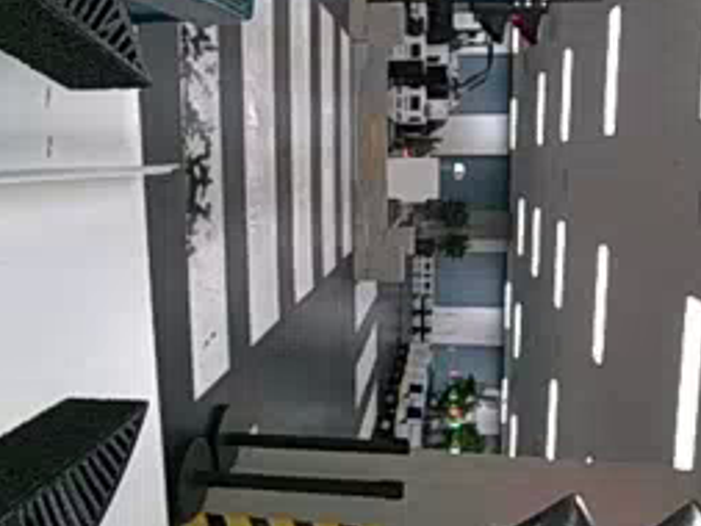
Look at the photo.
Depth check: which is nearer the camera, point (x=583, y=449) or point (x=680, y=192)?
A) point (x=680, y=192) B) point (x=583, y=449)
A) point (x=680, y=192)
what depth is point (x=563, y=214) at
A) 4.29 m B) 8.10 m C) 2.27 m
B) 8.10 m
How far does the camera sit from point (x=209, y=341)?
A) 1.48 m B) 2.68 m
B) 2.68 m
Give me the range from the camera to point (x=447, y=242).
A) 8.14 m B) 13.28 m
B) 13.28 m
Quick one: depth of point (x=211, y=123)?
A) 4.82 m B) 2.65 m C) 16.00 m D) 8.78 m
B) 2.65 m
